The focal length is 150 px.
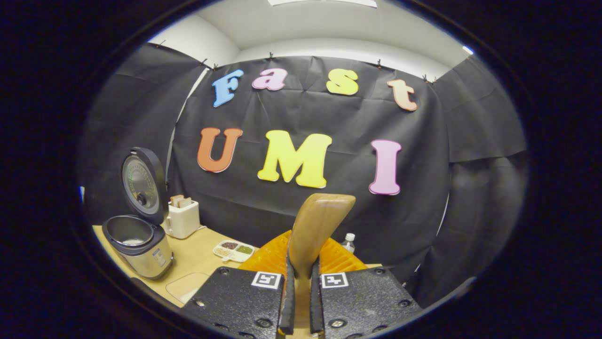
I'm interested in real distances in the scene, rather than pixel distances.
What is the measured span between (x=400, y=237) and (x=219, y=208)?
1.012 m

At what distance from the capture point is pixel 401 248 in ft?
1.918

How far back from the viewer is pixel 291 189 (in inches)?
28.49

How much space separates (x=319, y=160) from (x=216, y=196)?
60.8cm

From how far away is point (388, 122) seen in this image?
2.148 ft

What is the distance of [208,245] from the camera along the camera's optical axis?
496 mm

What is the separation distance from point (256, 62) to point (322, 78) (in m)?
0.548

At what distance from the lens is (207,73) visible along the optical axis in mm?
810

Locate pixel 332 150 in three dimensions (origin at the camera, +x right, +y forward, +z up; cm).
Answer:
(16.1, 71.2, 12.3)

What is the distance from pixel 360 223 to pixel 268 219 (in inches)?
18.07

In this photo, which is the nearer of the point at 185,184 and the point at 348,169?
the point at 348,169

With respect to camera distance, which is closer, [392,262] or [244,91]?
[392,262]

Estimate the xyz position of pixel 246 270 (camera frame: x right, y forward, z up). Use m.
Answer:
(-0.028, 0.060, -0.059)

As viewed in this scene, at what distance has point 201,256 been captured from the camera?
0.393 m

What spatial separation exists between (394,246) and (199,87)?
1.800 metres

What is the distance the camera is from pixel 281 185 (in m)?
0.731

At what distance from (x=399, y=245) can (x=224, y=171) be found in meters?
1.078

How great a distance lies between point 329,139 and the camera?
71.9 centimetres

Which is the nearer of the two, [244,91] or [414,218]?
[414,218]

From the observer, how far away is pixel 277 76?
0.763 metres

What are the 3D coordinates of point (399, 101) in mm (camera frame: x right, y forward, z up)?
(587, 641, 475)
